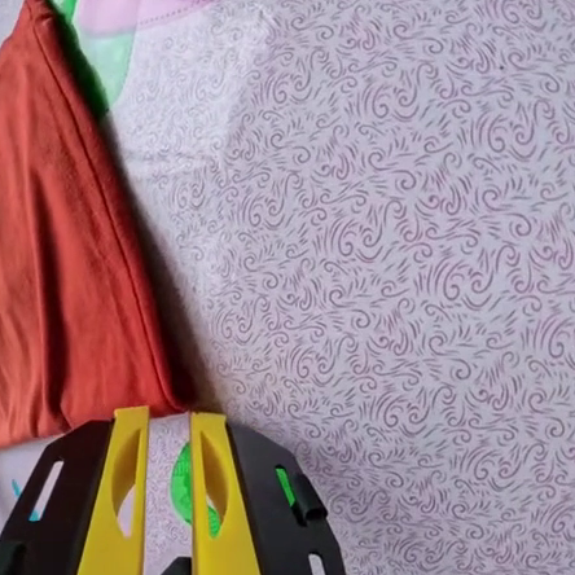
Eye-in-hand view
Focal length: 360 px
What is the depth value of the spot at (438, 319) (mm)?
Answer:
It's roughly 114 mm from the lens.
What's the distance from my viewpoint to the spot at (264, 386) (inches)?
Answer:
Depth: 5.6 in.
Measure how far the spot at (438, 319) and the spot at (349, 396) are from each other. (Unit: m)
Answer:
I get 0.041 m.
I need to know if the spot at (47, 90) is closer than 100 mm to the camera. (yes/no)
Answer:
No
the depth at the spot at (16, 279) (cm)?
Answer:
Maybe 19.9 cm.
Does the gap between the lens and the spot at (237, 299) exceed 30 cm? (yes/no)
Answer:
No
